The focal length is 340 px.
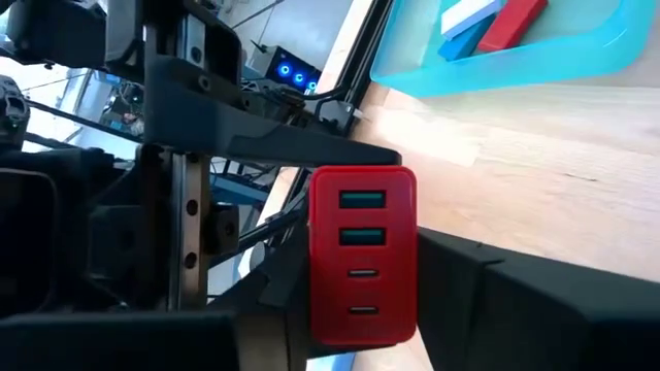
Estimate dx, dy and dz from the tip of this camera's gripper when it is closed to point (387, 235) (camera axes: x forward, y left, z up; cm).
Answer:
(-2.4, -0.4, 0.6)

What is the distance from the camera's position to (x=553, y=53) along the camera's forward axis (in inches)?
9.94

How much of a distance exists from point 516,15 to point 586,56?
110 mm

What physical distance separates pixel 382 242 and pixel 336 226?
0.040 ft

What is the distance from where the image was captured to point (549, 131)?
0.29 metres

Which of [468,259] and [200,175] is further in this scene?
[200,175]

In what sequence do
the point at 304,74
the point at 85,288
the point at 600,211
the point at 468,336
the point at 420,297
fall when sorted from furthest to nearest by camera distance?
the point at 304,74 > the point at 600,211 > the point at 85,288 > the point at 420,297 > the point at 468,336

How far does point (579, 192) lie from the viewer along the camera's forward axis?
10.06 inches

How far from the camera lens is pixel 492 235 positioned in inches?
11.83

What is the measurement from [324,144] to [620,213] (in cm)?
24.2

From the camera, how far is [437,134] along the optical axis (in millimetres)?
391

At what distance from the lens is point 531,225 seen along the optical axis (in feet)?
0.91

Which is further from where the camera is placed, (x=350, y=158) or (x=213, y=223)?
(x=213, y=223)

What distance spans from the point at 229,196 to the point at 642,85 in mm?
1911

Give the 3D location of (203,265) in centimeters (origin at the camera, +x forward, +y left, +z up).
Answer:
(14.0, 5.2, -3.4)

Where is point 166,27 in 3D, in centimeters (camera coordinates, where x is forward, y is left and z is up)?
(13.2, 6.4, 6.2)

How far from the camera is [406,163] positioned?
1.370ft

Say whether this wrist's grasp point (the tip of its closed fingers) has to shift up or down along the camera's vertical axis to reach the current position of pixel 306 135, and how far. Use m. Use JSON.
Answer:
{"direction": "up", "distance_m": 0.034}

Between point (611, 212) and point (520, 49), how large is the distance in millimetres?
138

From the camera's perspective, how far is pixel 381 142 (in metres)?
0.47

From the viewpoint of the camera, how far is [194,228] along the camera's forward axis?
133 millimetres

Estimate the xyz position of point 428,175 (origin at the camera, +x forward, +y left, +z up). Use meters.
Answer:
(0.384, -0.114, 0.010)

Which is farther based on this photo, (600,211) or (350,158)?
(600,211)

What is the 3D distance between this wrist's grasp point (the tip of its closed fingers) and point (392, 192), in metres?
0.03

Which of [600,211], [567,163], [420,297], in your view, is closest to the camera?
[420,297]

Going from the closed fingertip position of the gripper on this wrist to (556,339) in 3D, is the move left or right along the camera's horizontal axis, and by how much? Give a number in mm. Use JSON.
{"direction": "right", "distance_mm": 18}
